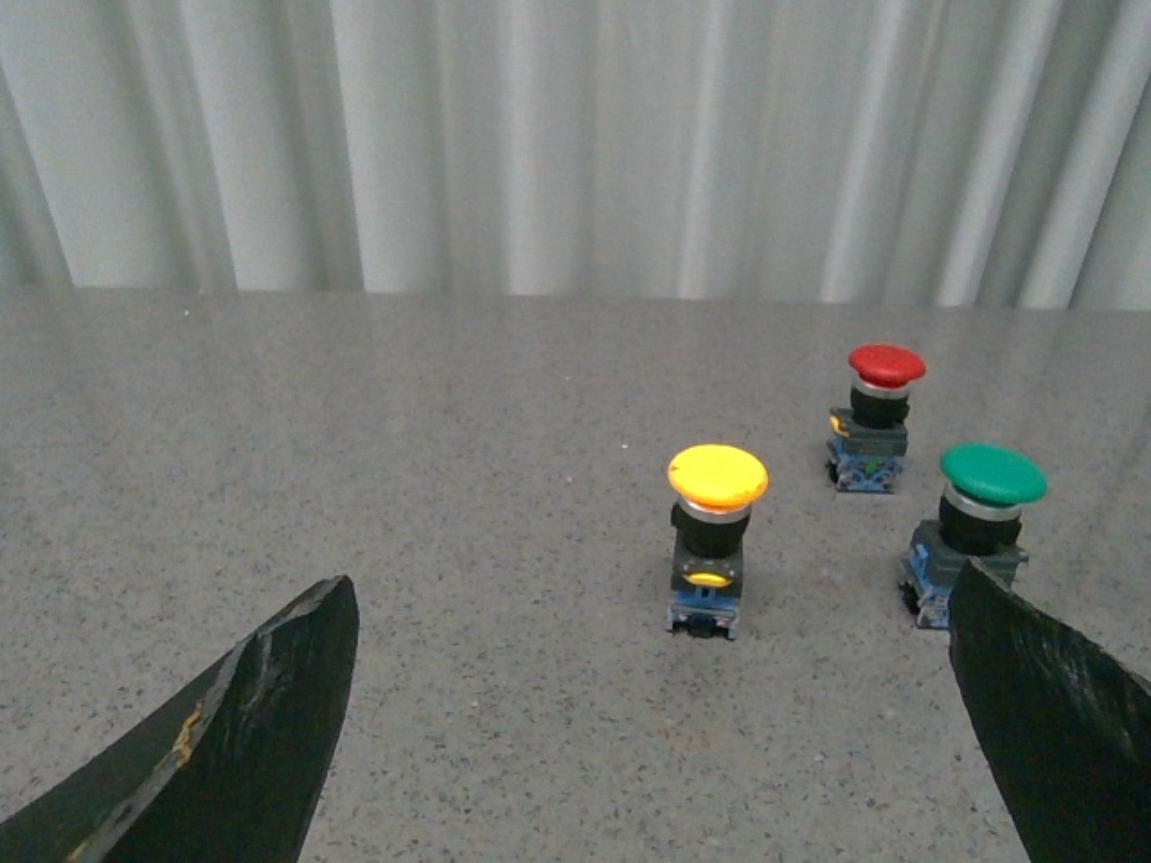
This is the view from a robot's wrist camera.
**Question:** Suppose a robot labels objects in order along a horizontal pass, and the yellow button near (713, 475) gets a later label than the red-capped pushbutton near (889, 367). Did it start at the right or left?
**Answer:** right

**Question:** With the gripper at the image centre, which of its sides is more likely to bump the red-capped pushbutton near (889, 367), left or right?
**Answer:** right

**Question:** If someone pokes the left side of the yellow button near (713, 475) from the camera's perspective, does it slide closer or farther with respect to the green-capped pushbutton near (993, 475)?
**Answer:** closer

